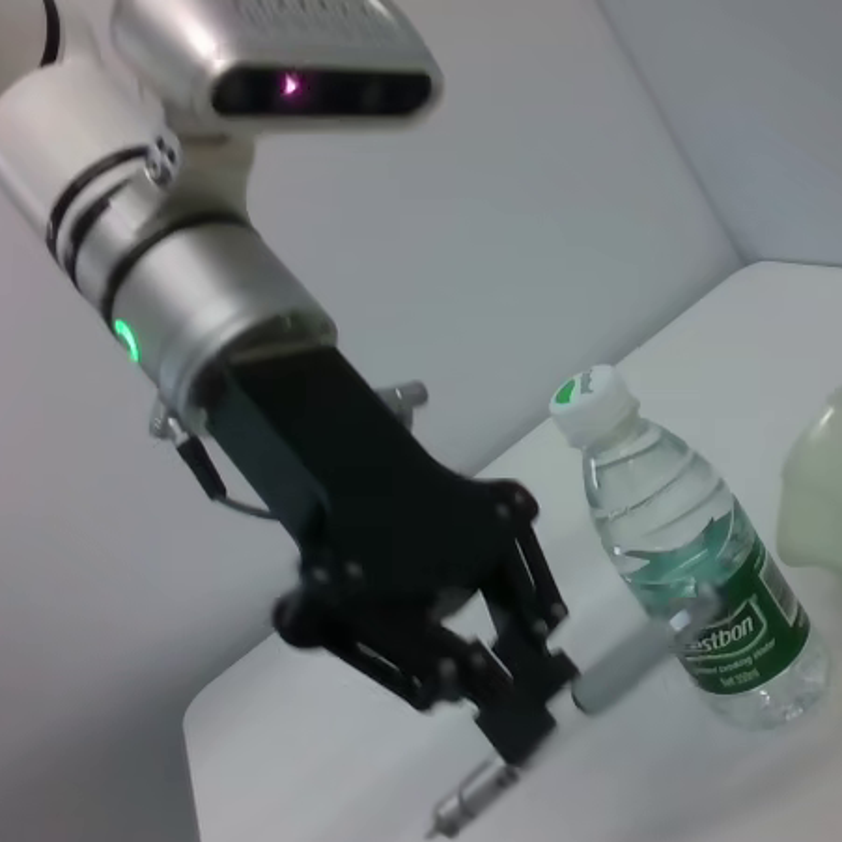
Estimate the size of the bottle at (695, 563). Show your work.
True size ≈ 17.9 cm
Endpoints: (575, 377), (795, 717)
Size in the image = sqrt((795 - 575)^2 + (717 - 377)^2) = 405 px
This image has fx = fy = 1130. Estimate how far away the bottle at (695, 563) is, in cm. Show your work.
Depth = focal length * true size / size in the image = 1130 * 17.9 / 405 = 49.9 cm
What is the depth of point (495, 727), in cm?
39.5
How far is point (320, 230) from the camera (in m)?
0.855
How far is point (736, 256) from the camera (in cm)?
98.2
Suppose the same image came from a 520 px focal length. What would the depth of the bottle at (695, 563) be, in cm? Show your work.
Depth = focal length * true size / size in the image = 520 * 17.9 / 405 = 23.0 cm
